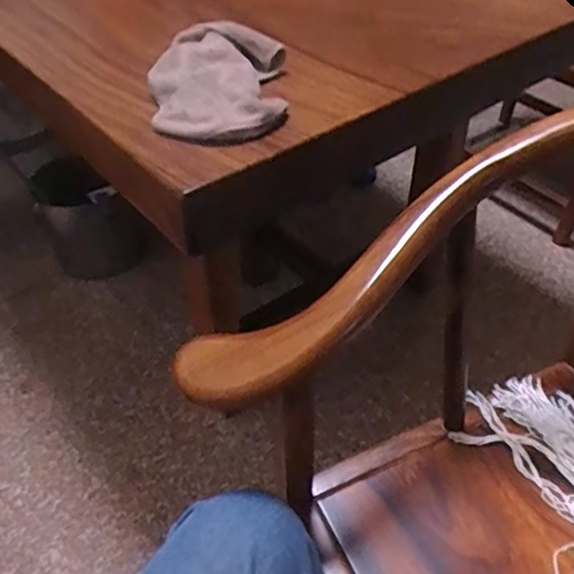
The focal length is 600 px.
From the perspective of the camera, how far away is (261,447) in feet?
3.98

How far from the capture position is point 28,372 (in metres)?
1.48

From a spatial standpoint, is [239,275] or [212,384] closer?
[212,384]

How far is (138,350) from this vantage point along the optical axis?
1470 mm

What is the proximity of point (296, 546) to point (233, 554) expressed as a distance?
0.06 m

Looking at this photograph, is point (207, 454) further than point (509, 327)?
No

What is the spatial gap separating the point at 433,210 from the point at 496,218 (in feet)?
4.31

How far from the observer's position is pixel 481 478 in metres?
0.65

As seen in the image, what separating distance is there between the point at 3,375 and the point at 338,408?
2.708 ft

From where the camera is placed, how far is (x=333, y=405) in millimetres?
1268

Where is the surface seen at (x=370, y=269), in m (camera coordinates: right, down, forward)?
(0.069, -0.015, 0.500)

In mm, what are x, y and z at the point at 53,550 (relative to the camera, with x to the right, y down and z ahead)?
(-426, 482, 1103)

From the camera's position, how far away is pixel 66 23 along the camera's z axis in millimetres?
747

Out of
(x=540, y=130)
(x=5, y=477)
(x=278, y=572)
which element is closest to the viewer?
(x=278, y=572)

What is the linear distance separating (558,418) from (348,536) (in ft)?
0.91

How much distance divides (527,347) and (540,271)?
27.4 cm

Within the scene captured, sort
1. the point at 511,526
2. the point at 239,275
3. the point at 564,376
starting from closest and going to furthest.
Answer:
the point at 511,526
the point at 564,376
the point at 239,275

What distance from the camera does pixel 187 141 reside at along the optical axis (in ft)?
1.73

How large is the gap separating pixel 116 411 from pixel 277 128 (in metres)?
0.97

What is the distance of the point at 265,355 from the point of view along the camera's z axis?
0.47m

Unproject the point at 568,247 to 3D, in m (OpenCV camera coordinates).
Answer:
(0.768, -0.108, 1.647)

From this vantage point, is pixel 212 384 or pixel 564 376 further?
pixel 564 376

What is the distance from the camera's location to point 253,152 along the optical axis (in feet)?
1.66
